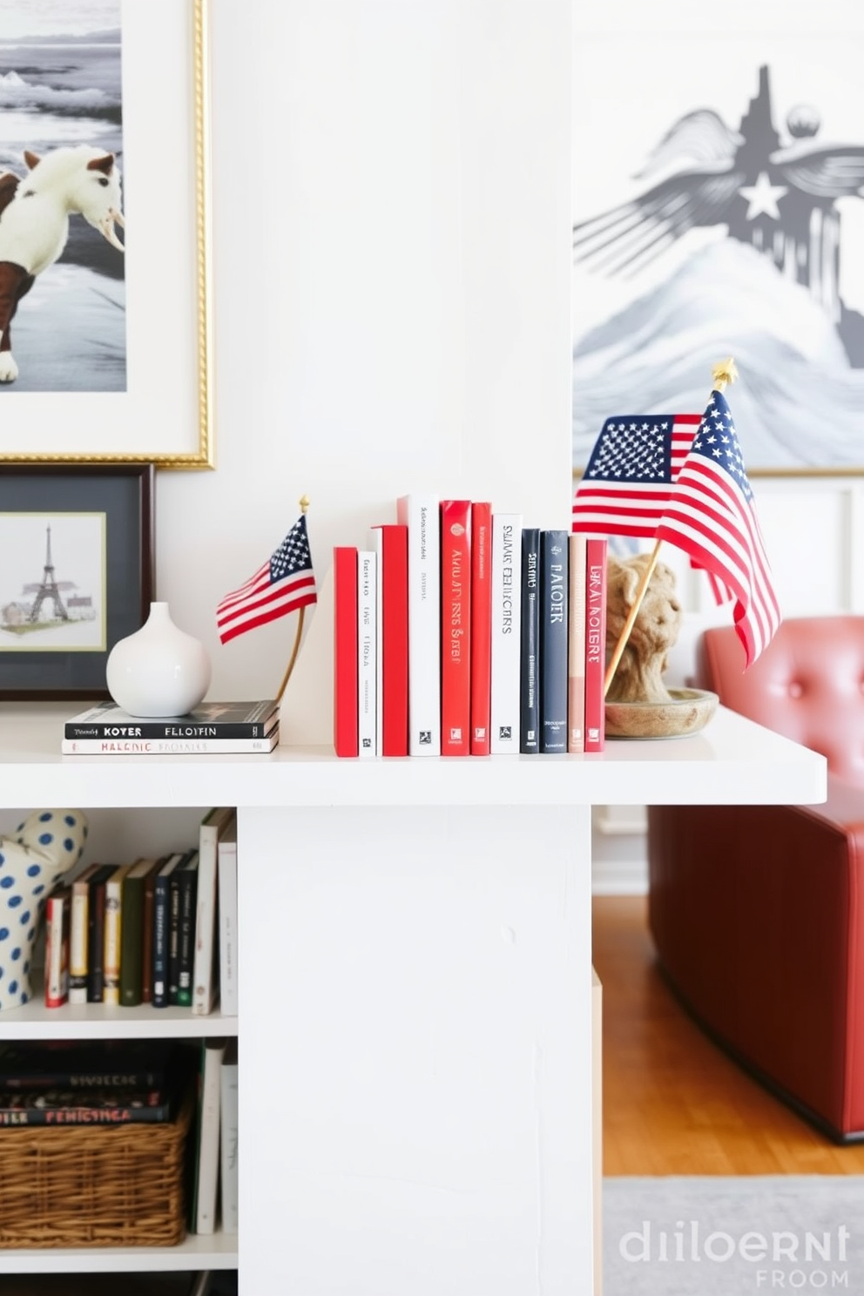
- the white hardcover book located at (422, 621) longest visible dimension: 0.25 m
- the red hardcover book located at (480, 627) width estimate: 0.02 m
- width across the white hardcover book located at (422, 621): 0.03 m
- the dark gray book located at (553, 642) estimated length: 0.22 m
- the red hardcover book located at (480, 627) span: 0.24 m
